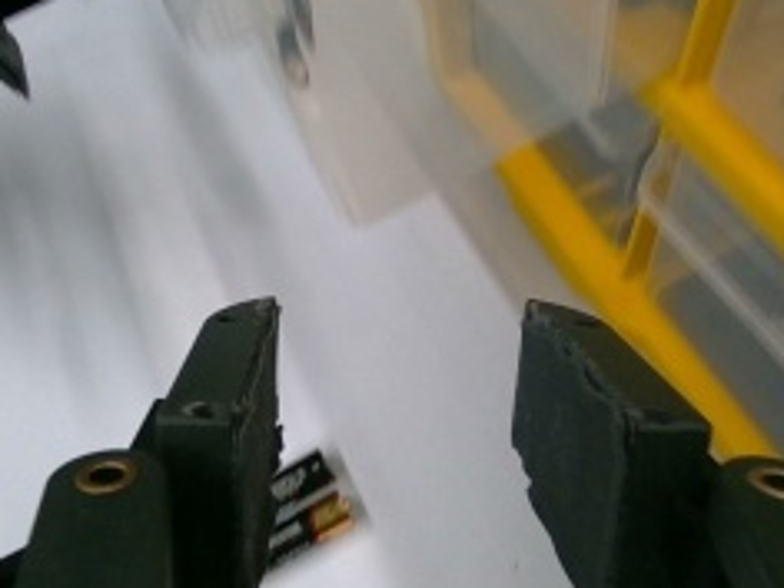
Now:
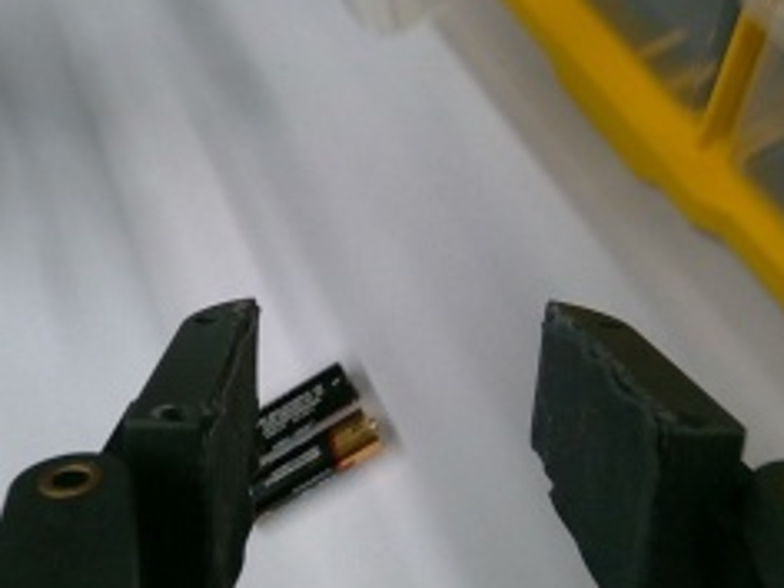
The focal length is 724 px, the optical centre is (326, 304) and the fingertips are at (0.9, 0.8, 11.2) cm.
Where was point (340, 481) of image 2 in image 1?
[317, 552]
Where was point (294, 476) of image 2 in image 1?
[278, 548]
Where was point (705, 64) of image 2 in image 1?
[626, 208]
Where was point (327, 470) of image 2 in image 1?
[306, 542]
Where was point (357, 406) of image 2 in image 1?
[333, 488]
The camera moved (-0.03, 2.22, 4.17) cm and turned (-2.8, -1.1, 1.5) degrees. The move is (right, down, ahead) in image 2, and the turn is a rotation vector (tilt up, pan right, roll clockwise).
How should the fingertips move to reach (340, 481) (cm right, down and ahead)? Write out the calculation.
Match in image 1: (317, 552)
Lens distortion: small
With the camera's turn undone = (317, 552) rotated by (2.8, 1.1, -1.5) degrees = (337, 513)
Parallax in y = 513 - 481 = 32 px
Pixels from centre = 513 - 304 = 209 px
Depth = (focal length * move down - pixels from centre * move ahead) / parallax = (724 * 2.22 - 209 * 4.17) / 32 = (1607.28 - 871.53) / 32 = 735.75 / 32 = 23.0 cm
Right of the camera = (x - centre x) * depth / focal length = (340 - 326) * 23.0 / 724 = 0.4 cm
Down from the camera = (y - centre y) * depth / focal length = (481 - 304) * 23.0 / 724 = 5.6 cm
Offset = (right, down, depth) - fingertips = (0.4, 5.6, 23.0) - (0.9, 0.8, 11.2) = (-0.5, 4.8, 11.8) cm
Between the fingers? no
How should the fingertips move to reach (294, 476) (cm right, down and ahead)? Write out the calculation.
Match in image 1: (278, 548)
Lens distortion: small
With the camera's turn undone = (278, 548) rotated by (2.8, 1.1, -1.5) degrees = (298, 510)
Parallax in y = 510 - 476 = 34 px
Pixels from centre = 510 - 304 = 206 px
Depth = (focal length * move down - pixels from centre * move ahead) / parallax = (724 * 2.22 - 206 * 4.17) / 34 = (1607.28 - 859.02) / 34 = 748.26 / 34 = 22.0 cm
Right of the camera = (x - centre x) * depth / focal length = (294 - 326) * 22.0 / 724 = -1.0 cm
Down from the camera = (y - centre y) * depth / focal length = (476 - 304) * 22.0 / 724 = 5.2 cm
Offset = (right, down, depth) - fingertips = (-1.0, 5.2, 22.0) - (0.9, 0.8, 11.2) = (-1.9, 4.4, 10.8) cm
Between the fingers? no
